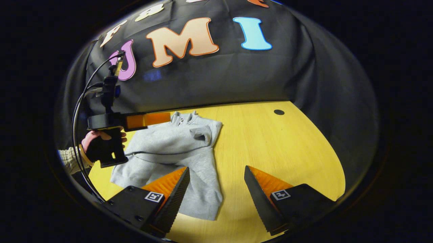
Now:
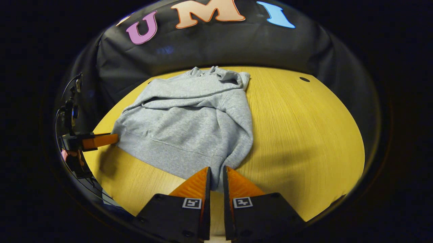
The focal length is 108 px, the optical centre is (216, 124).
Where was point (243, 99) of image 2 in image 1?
[208, 160]
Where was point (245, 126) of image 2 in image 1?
[207, 185]
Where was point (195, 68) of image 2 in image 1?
[175, 113]
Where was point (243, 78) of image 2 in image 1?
[213, 131]
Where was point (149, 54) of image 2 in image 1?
[134, 93]
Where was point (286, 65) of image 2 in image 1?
[262, 97]
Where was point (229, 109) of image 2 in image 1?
[197, 172]
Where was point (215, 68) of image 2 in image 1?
[192, 115]
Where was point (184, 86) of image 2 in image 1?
[165, 140]
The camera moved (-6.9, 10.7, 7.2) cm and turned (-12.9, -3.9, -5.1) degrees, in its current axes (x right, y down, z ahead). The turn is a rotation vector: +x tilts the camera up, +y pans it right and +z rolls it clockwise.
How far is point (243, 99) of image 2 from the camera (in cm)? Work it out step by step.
In image 1: (208, 160)
Lens distortion: too large to triangulate
Estimated depth ≈ 23.2 cm
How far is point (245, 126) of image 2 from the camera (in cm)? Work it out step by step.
In image 1: (207, 185)
Lens distortion: too large to triangulate
Estimated depth ≈ 18.5 cm
